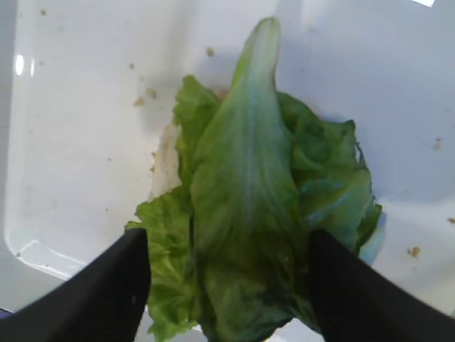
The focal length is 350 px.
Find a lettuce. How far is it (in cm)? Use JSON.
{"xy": [272, 174], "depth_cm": 10.9}
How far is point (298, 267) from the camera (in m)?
0.111
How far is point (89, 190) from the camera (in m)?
0.175
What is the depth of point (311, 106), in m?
0.142
